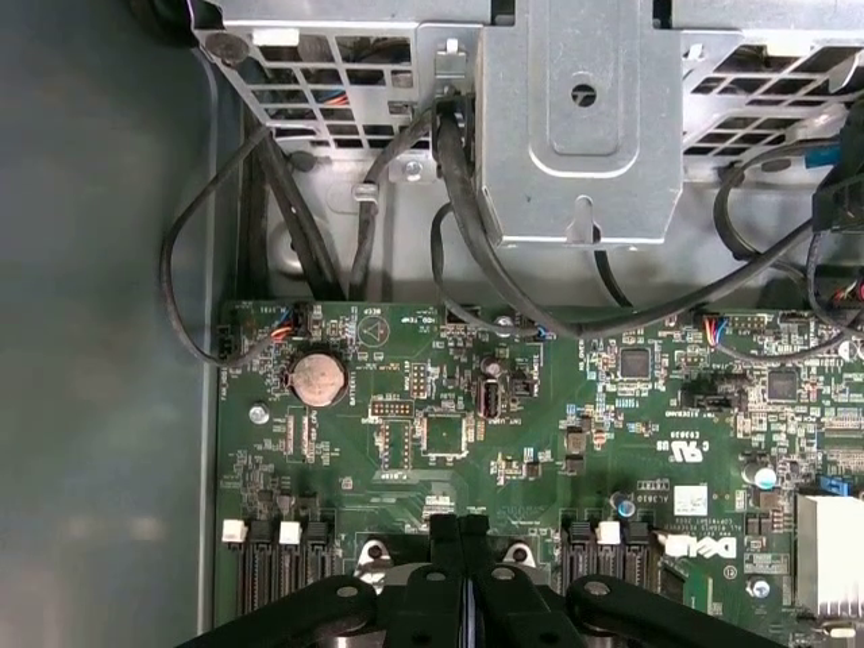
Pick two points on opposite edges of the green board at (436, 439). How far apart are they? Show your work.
Physical span: about 22.8 cm
Edges: (218, 408), (797, 491)
Apparent span = sqrt((797 - 218)^2 + (491 - 408)^2) = 585 px
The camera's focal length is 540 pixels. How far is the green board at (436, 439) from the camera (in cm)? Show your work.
Distance = focal length * physical span / apparent span = 540 * 22.8 / 585 = 21.0 cm
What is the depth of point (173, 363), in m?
0.178
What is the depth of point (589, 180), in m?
0.128
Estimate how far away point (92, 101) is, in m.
0.133
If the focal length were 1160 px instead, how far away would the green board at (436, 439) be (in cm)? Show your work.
Distance = focal length * physical span / apparent span = 1160 * 22.8 / 585 = 45.2 cm
